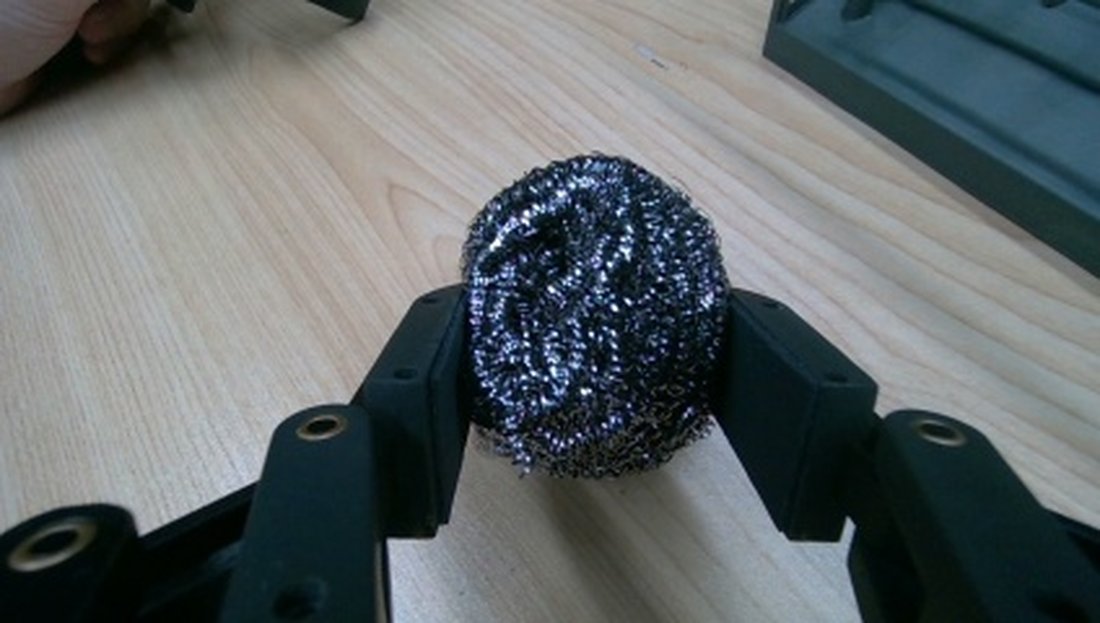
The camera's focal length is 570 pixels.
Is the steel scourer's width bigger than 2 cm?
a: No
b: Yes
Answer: b
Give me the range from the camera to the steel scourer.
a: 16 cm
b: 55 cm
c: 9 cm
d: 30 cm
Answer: c
